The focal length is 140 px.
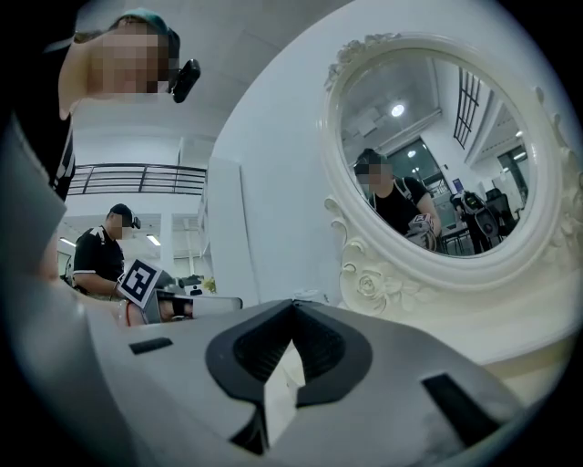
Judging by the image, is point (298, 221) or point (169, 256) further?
point (169, 256)

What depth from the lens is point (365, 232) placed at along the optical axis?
0.901 feet

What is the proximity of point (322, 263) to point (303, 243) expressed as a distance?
0.350ft

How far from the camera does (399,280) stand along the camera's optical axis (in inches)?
9.05

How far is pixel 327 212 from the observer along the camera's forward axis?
16.89 inches

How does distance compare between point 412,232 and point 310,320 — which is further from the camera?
point 412,232

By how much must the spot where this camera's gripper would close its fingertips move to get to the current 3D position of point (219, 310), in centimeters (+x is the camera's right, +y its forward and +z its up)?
(-10.2, 6.7, -6.6)

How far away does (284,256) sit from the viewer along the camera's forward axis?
60.7 centimetres

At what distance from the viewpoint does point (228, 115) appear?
348.1 centimetres

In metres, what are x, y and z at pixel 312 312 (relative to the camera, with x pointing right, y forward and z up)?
(0.014, 0.083, -0.055)

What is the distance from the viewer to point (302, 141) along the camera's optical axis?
502 mm

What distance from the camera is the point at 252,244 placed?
2.815ft

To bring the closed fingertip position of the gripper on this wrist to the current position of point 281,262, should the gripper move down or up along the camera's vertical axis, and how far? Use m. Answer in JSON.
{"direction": "down", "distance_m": 0.095}

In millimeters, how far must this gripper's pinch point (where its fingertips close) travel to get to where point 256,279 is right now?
805

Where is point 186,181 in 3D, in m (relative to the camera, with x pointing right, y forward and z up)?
(-2.685, 2.869, 1.224)

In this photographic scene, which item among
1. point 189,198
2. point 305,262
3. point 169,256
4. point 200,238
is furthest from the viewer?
point 189,198

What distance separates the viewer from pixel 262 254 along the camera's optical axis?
760 mm

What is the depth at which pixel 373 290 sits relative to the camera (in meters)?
0.251

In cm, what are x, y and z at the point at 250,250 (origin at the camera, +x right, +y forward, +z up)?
(-28.2, 88.9, -13.4)

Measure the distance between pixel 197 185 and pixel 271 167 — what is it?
340.1 centimetres

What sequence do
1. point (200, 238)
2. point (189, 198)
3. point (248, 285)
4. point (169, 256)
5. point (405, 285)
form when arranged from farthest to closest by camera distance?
point (189, 198) > point (169, 256) > point (200, 238) > point (248, 285) > point (405, 285)

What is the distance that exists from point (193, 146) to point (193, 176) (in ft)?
5.712

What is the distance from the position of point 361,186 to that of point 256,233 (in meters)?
0.653

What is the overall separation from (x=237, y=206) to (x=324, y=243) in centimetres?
73.5

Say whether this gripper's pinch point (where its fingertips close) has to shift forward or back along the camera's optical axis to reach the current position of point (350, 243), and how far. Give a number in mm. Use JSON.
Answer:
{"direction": "forward", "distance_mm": 203}

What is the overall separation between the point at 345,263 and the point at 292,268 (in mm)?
286

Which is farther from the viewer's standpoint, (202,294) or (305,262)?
(202,294)
